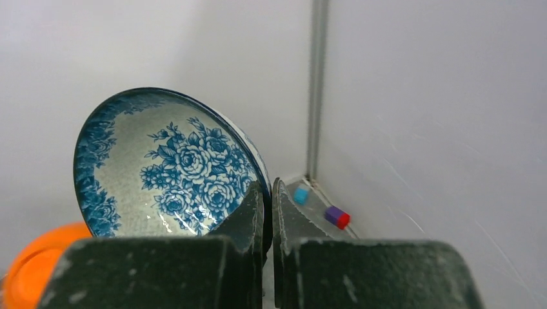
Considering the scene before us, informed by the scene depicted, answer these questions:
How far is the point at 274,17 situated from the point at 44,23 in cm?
40.9

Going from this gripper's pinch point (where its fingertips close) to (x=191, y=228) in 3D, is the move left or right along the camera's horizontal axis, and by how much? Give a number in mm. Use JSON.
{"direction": "left", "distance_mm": 51}

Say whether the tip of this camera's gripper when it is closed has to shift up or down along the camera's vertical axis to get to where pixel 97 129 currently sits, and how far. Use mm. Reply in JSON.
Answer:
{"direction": "up", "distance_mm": 31}

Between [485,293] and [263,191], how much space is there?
1.650 feet

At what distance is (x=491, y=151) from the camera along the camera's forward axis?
360 mm

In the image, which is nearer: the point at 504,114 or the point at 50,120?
the point at 504,114

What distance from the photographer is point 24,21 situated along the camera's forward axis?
0.439 meters

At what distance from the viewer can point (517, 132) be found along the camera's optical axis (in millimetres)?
326

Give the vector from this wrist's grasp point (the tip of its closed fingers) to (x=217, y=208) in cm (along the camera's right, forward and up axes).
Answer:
(-3.3, 2.9, -1.7)

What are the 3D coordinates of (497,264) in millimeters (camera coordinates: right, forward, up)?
(327, 401, -158)

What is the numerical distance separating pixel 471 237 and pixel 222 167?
441 millimetres

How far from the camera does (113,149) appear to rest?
164 mm

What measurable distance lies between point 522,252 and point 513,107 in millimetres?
194

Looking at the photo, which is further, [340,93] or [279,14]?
[340,93]

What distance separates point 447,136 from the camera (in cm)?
41.3

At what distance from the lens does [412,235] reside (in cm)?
55.2

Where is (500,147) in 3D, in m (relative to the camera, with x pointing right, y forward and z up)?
(0.288, 0.348, 0.011)

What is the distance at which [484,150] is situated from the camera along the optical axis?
36.7cm

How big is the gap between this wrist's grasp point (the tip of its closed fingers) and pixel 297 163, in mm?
739

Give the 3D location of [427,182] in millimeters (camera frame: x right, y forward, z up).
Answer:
(266, 474, -46)

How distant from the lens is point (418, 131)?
458mm

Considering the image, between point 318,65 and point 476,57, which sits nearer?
point 476,57

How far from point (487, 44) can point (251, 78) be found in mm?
446

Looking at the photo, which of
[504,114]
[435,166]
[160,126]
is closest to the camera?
[160,126]

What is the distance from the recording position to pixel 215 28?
0.556 meters

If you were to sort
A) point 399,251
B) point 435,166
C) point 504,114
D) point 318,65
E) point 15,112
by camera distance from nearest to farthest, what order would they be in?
1. point 399,251
2. point 504,114
3. point 435,166
4. point 15,112
5. point 318,65
